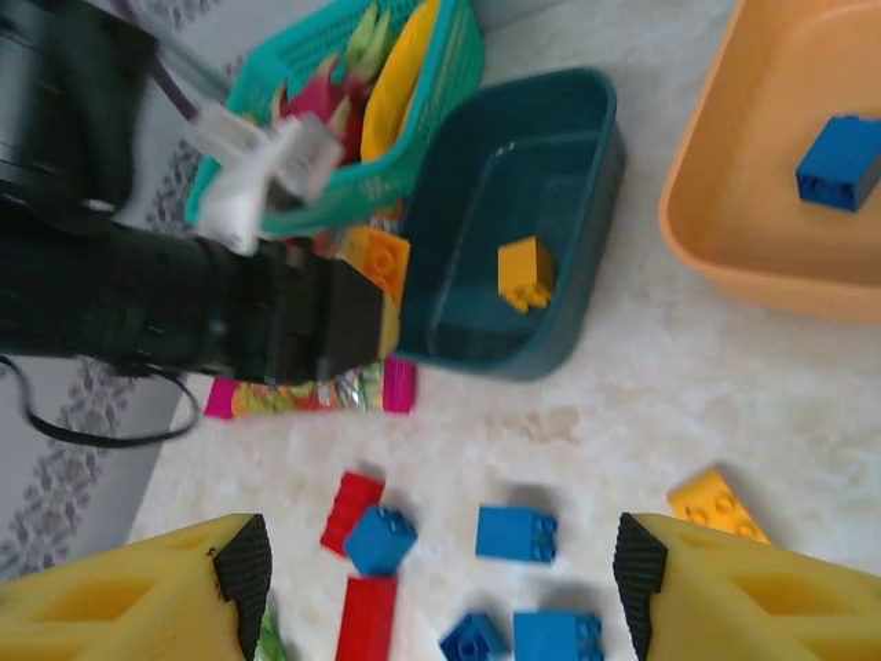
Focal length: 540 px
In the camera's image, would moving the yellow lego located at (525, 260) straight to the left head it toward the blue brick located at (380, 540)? yes
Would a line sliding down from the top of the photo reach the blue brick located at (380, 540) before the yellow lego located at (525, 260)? no
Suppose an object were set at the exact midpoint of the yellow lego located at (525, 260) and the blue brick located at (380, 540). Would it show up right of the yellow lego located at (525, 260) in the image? no
